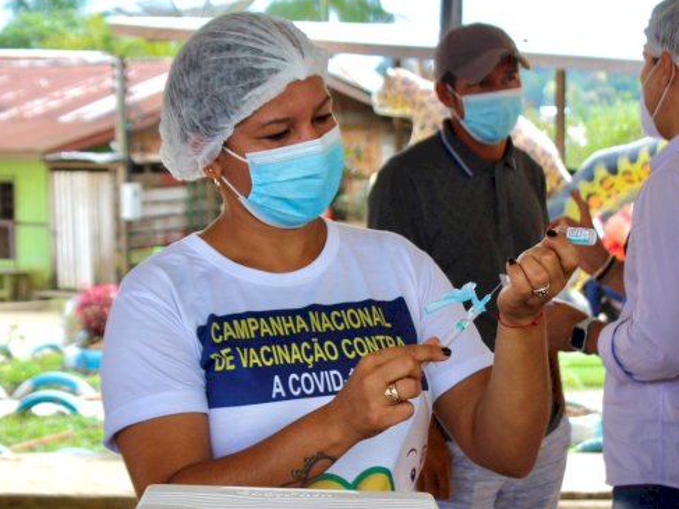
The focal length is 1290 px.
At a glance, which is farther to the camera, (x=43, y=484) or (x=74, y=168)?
(x=74, y=168)

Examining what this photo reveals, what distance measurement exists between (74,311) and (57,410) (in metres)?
2.40

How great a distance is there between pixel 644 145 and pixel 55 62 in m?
11.1

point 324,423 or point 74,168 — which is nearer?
point 324,423

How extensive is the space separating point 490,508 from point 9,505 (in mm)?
3163

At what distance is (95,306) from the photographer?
10.9 meters

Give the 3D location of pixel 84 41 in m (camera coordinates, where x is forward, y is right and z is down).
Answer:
(29.22, -5.78, -4.83)

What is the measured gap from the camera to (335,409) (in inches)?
61.3

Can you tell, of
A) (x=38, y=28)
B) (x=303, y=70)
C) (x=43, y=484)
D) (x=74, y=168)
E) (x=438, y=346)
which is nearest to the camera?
(x=438, y=346)

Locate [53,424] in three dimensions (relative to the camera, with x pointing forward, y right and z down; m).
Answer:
(8.34, -1.85, 1.10)

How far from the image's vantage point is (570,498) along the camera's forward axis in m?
5.46

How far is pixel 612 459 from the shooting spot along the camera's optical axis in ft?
7.62

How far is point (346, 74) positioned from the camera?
14.3 metres

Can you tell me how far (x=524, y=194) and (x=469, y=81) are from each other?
0.31m

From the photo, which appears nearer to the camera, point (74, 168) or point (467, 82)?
point (467, 82)

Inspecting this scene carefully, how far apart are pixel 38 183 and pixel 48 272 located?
1.71 m

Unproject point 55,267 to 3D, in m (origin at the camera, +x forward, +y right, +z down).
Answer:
(16.53, -3.65, 0.16)

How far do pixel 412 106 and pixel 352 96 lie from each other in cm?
474

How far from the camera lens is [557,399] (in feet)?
9.59

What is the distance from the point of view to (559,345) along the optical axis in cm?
263

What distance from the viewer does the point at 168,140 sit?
1961mm

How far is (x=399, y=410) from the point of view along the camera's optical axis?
1.52 metres

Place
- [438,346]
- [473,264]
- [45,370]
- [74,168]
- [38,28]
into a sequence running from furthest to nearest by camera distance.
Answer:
[38,28] > [74,168] > [45,370] > [473,264] > [438,346]
